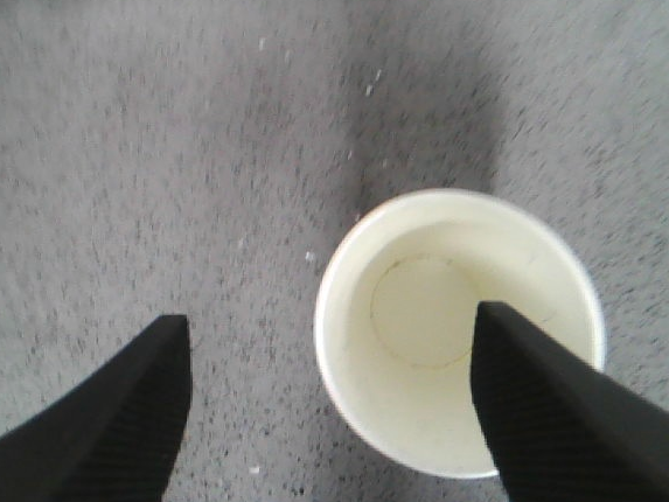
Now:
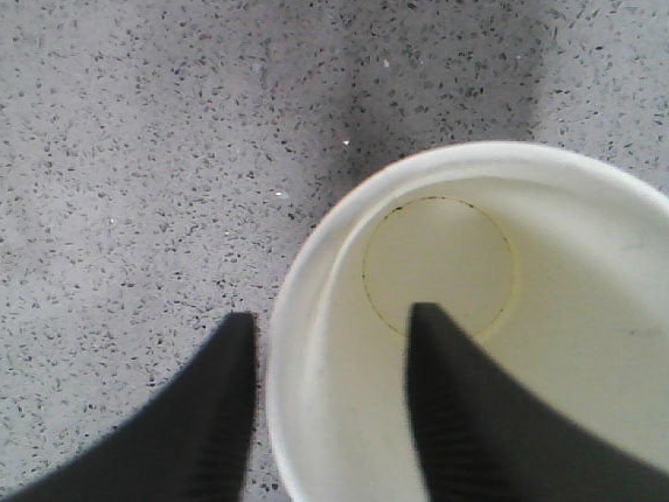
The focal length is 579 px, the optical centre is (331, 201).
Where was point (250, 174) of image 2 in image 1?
[287, 241]
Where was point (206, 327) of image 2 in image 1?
[250, 357]
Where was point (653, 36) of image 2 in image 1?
[566, 146]
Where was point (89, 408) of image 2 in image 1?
hidden
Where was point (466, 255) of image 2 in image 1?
[445, 299]
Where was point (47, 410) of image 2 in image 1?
hidden
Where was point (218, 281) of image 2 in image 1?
[261, 321]
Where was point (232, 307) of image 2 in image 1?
[271, 340]
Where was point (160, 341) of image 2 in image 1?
[214, 369]
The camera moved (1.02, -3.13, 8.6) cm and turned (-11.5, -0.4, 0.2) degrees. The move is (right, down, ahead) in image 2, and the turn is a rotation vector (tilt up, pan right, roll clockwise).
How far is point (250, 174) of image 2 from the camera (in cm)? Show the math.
Match in image 1: (287, 241)
Lens distortion: small
Without the rotation = (287, 241) rotated by (11.5, 0.4, -0.2) degrees = (291, 124)
Disparity in y = 124 − 174 = -50 px
Pixels from centre = 124 − 201 = -77 px
Depth = (focal length × move down − pixels from centre × move ahead) / disparity = (579 × (-3.13) − (-77) × 8.6) / (-50) = (-1812.27 − (-662.2)) / (-50) = -1150.07 / (-50) = 23.0 cm
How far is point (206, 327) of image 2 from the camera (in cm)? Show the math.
Match in image 1: (250, 357)
Lens distortion: small
Without the rotation = (250, 357) rotated by (11.5, 0.4, -0.2) degrees = (257, 237)
Disparity in y = 237 − 327 = -90 px
Pixels from centre = 237 − 201 = 36 px
Depth = (focal length × move down − pixels from centre × move ahead) / disparity = (579 × (-3.13) − 36 × 8.6) / (-90) = (-1812.27 − 309.6) / (-90) = -2121.87 / (-90) = 23.6 cm
